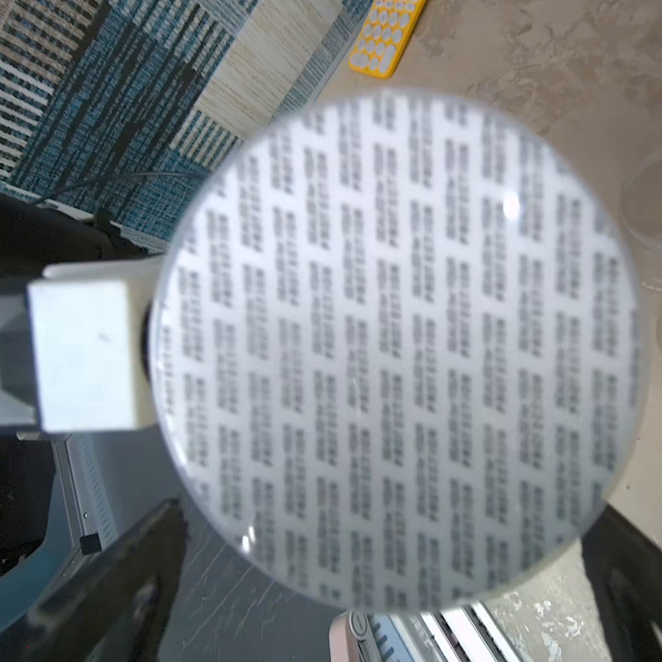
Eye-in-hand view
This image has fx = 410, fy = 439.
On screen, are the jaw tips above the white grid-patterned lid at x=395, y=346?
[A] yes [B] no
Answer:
[B] no
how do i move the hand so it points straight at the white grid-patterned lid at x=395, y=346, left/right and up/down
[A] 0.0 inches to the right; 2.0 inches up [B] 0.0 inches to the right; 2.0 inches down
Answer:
[A] 0.0 inches to the right; 2.0 inches up
